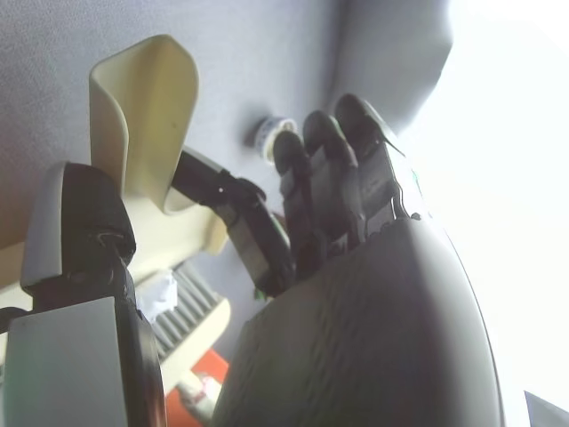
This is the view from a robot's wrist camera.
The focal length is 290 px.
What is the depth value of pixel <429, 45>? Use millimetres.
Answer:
It's roughly 231 mm from the lens.
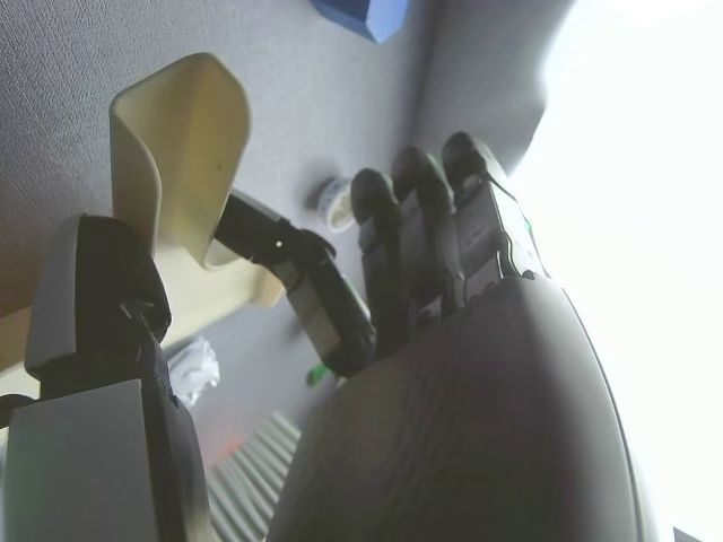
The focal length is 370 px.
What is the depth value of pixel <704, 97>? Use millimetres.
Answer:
It's roughly 259 mm from the lens.
